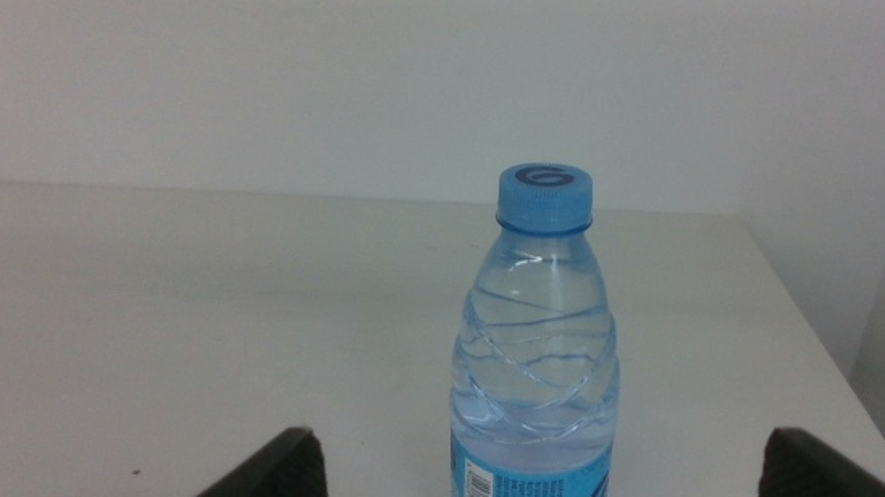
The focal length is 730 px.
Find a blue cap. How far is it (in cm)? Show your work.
Pixel: (543, 189)
Opposite edges: (499, 199), (591, 199)
Size in pixels = 591 - 499 = 92 px
Physical size: about 2.9 cm
Distance from the camera = focal length * physical size / size in pixels = 730 * 2.9 / 92 = 23.0 cm
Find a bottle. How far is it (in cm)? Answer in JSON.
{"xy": [535, 367], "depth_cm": 24.3}
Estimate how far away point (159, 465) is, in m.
0.341
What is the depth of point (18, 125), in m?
0.626
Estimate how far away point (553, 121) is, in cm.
61.5
